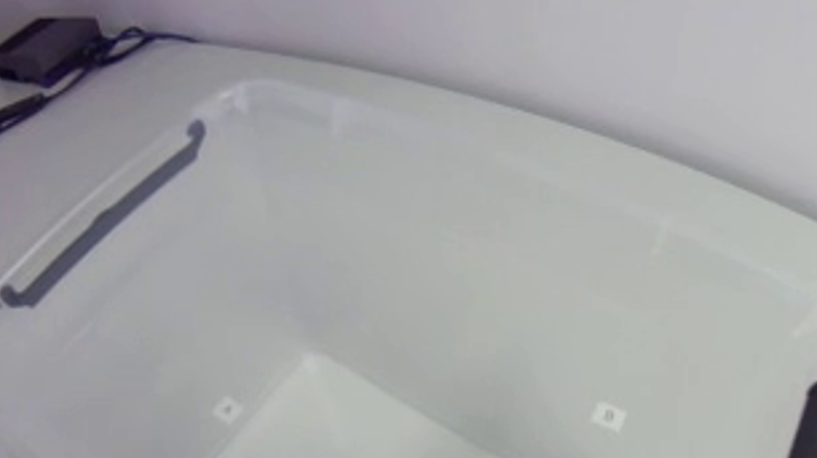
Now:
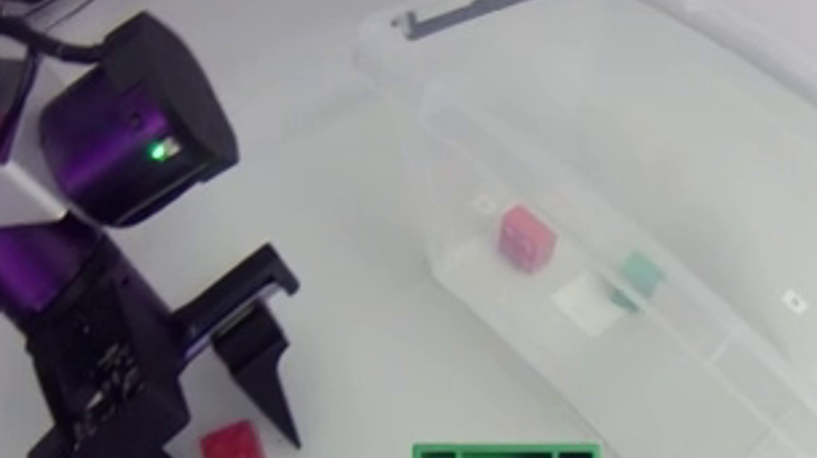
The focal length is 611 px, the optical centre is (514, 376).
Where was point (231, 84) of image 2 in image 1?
out of view
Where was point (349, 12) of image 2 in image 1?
[91, 192]
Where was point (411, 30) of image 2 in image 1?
[19, 301]
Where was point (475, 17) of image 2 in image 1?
[96, 242]
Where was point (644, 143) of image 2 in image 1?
[367, 291]
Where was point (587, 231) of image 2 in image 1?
out of view
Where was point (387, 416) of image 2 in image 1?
out of view
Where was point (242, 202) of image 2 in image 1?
out of view
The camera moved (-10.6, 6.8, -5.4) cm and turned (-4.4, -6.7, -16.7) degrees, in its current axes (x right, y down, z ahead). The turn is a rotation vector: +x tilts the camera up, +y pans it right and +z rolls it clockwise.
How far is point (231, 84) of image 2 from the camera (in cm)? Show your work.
In image 1: out of view, so can't triangulate
Depth by eye ≈ 47.6 cm
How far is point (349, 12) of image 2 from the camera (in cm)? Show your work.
In image 1: (91, 192)
Lens distortion: too large to triangulate
Depth by eye ≈ 54.3 cm
